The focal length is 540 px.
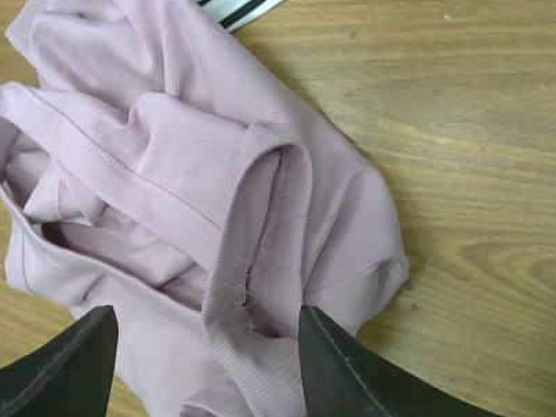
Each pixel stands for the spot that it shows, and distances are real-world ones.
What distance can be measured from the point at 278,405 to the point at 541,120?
168 mm

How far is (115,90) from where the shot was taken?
1.033 feet

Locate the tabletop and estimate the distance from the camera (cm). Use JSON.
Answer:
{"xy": [500, 91], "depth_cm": 25.8}

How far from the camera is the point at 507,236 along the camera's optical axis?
0.835 feet

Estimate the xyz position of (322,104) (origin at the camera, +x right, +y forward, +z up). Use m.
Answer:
(0.023, 0.296, 0.055)

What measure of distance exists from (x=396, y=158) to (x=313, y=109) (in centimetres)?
5.0

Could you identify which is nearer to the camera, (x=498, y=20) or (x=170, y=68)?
(x=498, y=20)

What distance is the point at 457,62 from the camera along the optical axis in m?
0.266

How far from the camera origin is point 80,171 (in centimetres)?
31.5

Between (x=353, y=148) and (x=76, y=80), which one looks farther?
(x=76, y=80)

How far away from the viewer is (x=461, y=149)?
0.867 ft

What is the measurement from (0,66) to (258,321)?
0.311 metres

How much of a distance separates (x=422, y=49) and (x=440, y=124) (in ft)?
0.125

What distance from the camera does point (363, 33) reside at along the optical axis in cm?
28.7

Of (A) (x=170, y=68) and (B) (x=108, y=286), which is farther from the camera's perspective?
(B) (x=108, y=286)

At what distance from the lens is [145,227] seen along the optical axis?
11.89 inches

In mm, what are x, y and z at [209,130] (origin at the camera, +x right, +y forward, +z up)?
(-36, 282, 40)

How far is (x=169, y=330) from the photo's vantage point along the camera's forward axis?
31.3 cm
